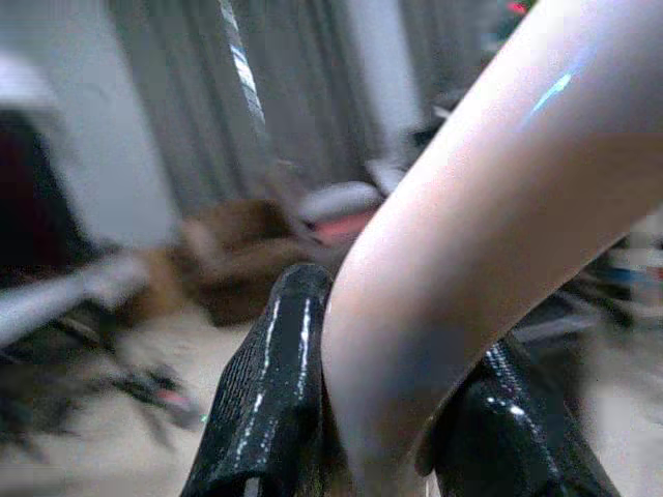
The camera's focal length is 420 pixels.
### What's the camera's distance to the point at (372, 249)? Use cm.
6

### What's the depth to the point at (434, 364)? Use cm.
6

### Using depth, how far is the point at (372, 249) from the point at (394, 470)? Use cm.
3

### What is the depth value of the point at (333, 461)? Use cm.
6

